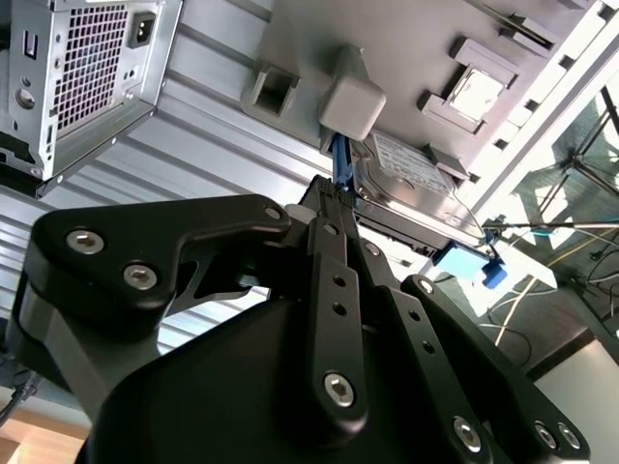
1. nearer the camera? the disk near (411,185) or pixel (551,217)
disk near (411,185)
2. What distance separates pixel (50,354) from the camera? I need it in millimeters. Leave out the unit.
76
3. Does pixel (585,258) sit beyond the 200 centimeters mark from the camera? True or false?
False.
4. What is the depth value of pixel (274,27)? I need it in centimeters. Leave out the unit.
30.8
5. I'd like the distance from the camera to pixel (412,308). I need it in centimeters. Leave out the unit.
9.8
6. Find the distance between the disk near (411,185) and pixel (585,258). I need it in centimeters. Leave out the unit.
146.5
